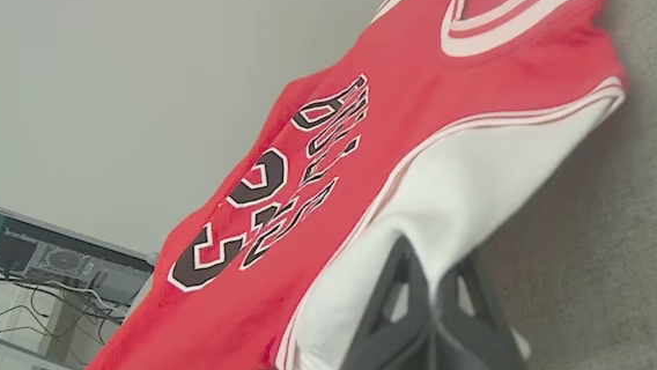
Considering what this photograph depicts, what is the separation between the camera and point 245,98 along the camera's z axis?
787 mm

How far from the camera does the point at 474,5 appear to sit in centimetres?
25.3

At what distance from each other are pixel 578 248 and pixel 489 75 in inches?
3.20

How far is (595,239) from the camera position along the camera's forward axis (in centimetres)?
14.8

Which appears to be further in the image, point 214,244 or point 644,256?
point 214,244

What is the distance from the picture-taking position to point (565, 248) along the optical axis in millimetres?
156

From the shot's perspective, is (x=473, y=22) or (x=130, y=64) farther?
(x=130, y=64)

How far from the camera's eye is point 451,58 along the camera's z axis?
0.790 feet

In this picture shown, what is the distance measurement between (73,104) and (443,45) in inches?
27.50

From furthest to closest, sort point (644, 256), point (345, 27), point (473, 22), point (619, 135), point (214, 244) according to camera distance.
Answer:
point (345, 27) > point (214, 244) > point (473, 22) > point (619, 135) > point (644, 256)

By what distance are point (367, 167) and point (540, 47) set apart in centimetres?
9.0

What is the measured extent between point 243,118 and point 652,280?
72.4cm

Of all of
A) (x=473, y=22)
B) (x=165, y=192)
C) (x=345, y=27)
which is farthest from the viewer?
(x=165, y=192)

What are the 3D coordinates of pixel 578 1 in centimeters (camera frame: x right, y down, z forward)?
(8.4, -6.3, 18.4)

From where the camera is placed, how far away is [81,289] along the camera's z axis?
1.493 m

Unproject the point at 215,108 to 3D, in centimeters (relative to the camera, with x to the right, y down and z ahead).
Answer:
(-14.7, -10.3, 80.5)

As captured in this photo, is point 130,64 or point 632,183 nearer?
point 632,183

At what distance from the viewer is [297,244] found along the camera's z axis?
25.5 cm

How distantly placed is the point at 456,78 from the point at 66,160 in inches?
32.65

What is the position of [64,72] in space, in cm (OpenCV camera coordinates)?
(-32.7, -14.1, 78.3)

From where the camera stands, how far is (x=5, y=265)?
1425 millimetres

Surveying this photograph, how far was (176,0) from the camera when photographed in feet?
2.210

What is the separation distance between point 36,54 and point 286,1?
1.079ft
